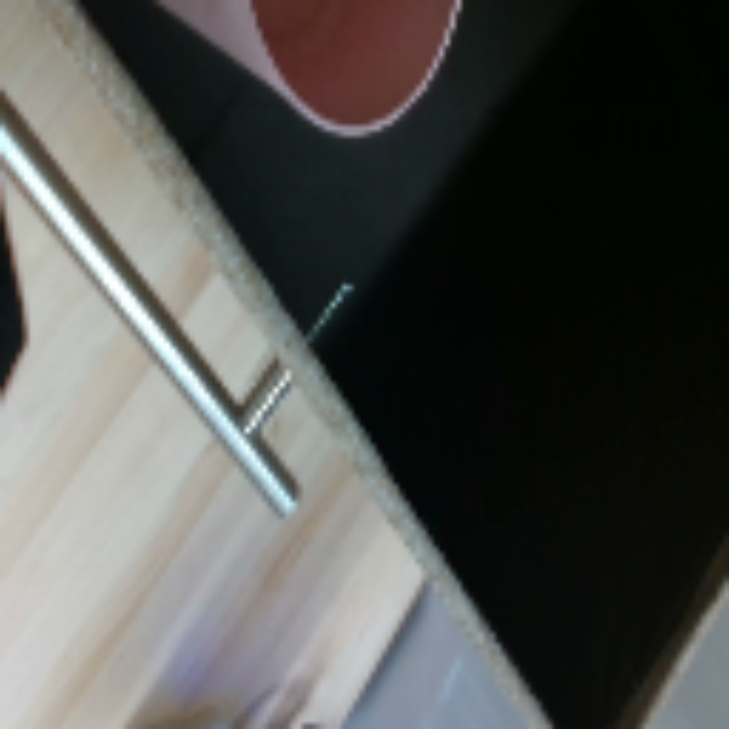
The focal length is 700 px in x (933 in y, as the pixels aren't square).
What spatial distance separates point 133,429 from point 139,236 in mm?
123

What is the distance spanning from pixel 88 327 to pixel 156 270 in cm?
6.2

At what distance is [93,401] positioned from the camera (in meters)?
0.56

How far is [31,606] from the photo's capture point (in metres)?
0.57

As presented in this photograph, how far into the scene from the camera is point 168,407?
589mm

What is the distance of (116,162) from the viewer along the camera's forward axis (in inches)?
20.41

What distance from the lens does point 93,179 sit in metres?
0.51

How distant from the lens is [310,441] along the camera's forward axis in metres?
0.66

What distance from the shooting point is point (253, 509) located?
0.64 meters

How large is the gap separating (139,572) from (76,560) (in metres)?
0.05

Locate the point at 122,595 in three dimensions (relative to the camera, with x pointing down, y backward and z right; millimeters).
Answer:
(149, -606, -208)

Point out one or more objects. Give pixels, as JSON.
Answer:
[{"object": "pink recepticle", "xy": [350, 54]}]

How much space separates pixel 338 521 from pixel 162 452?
182 millimetres

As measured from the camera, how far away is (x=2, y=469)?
1.785 feet

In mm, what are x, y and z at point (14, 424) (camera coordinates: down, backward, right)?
(35, -541, -267)
